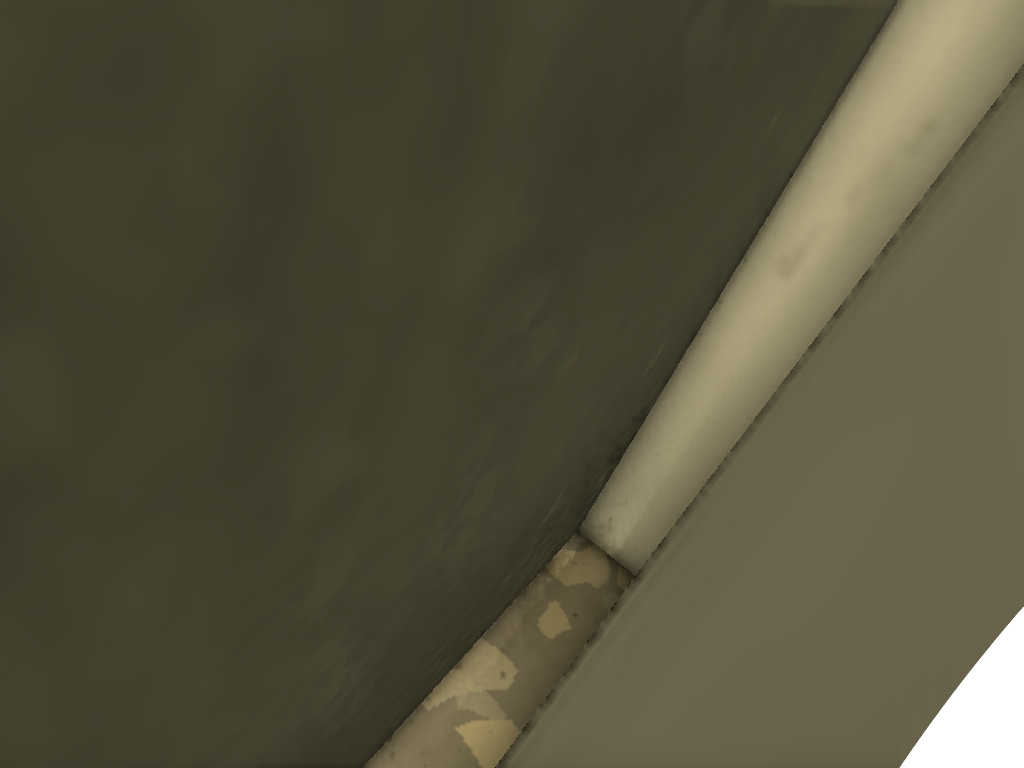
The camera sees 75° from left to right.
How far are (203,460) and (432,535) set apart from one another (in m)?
0.21

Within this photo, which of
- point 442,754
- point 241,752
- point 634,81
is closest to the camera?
point 634,81

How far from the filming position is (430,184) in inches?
6.44

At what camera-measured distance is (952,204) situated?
0.14m

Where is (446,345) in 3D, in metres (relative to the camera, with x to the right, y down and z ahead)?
(-0.022, -0.013, 0.227)

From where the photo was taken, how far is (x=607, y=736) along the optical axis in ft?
0.21

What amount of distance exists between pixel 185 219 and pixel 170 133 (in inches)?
0.62

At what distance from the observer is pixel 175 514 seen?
0.527 feet

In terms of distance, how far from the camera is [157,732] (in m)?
0.23

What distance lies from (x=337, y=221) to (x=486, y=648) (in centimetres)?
72.4

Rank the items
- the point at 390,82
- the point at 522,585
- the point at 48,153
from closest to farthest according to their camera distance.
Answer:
the point at 48,153 → the point at 390,82 → the point at 522,585

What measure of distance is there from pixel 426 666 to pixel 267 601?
0.40 metres

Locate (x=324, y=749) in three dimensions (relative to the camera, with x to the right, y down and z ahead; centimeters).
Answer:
(-13.0, 25.4, 45.9)

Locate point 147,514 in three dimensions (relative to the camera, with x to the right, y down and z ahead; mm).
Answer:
(-84, 30, 152)

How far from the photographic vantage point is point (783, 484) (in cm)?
7.4

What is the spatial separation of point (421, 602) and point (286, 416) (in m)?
0.29

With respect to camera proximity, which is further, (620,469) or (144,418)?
(620,469)

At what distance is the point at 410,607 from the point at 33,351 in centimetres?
34.0

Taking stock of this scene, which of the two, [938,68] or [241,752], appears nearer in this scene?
[241,752]

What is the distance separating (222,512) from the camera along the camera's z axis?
0.18 metres

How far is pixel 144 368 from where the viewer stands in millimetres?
126

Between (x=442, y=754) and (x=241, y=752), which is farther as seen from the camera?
(x=442, y=754)

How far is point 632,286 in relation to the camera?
1.243ft
